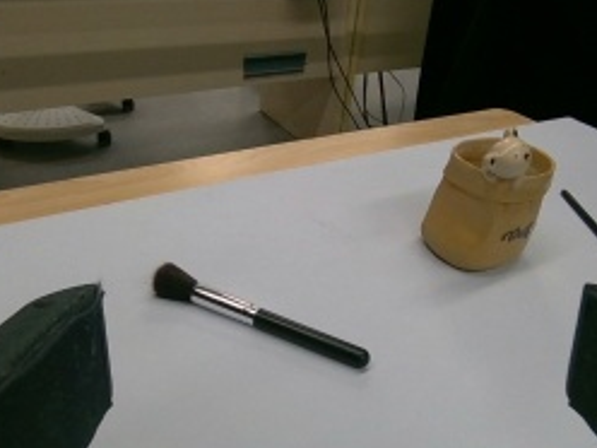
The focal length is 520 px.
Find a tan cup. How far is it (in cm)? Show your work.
Position in the image: (485, 210)
Edges: (438, 184), (536, 223)
Size in the image = √((536 - 438)² + (223 - 184)²) = 105 px
Physical size ≈ 7.6 cm
Depth = focal length · physical size / size in the image = 520 · 7.6 / 105 = 37.6 cm
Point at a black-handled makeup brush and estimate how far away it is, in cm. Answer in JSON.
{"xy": [176, 285], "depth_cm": 33.9}
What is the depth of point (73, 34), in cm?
130.6
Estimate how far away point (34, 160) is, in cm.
178.2
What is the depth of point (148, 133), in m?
2.004
